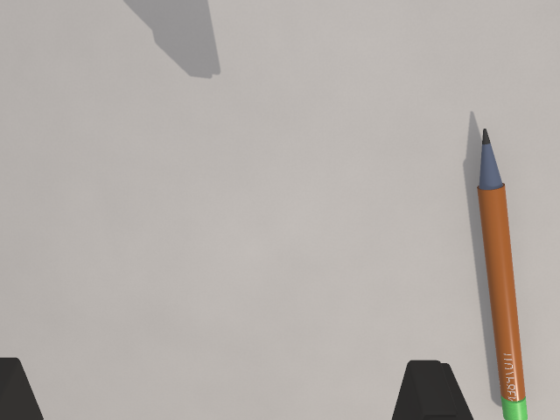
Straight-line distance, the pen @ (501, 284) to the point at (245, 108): 5 in.
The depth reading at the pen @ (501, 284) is 8 in.
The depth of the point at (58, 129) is 8 in.
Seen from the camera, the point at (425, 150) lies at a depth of 8 in.
